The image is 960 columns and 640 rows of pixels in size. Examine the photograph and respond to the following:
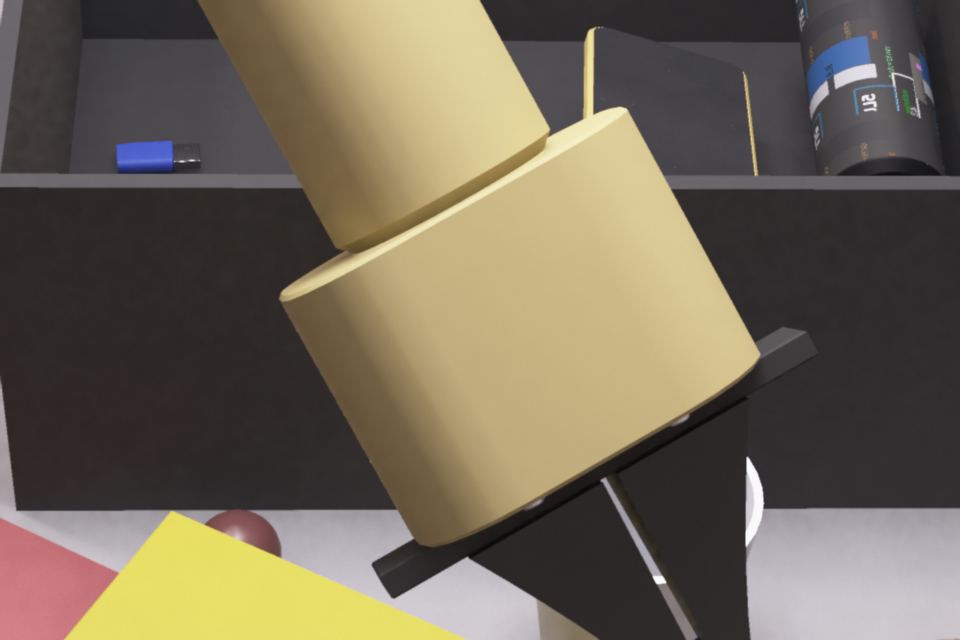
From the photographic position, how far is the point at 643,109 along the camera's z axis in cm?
118.0

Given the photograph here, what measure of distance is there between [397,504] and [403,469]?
0.015m

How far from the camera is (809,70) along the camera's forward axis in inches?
48.24

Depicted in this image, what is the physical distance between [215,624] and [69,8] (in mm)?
393

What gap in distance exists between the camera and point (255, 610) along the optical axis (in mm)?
968

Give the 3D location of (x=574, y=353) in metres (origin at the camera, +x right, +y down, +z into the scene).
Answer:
(0.019, 0.007, 0.567)

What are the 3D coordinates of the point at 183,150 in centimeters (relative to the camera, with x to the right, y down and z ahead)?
(-13.2, -7.5, 126.1)

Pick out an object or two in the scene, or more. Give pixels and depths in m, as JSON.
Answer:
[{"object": "can", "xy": [868, 88], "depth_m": 1.191}]

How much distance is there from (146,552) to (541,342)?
445 millimetres

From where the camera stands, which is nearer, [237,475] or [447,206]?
[447,206]

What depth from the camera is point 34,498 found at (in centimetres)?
111.3

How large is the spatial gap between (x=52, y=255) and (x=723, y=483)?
0.482 metres

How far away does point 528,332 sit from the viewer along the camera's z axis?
0.565 meters

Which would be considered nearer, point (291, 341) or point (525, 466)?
point (525, 466)

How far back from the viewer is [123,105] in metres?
1.292

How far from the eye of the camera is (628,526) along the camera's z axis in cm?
104.7

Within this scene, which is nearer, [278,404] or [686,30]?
[278,404]

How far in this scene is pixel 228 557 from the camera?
3.231 feet
